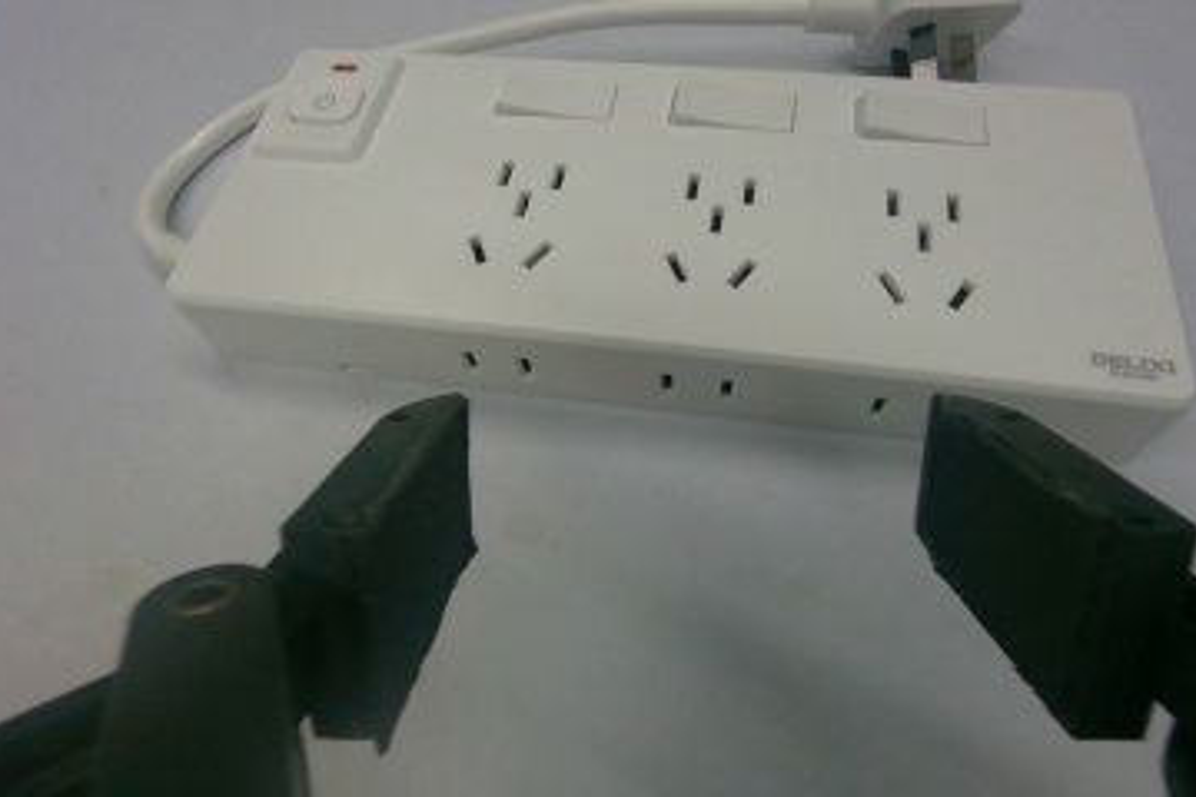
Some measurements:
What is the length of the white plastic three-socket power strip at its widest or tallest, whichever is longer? 21.1 cm
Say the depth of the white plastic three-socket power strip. 15.4 cm
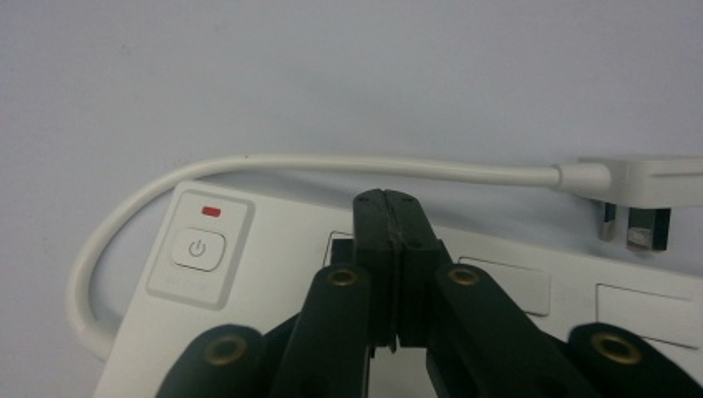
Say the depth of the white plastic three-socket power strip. 12.4 cm
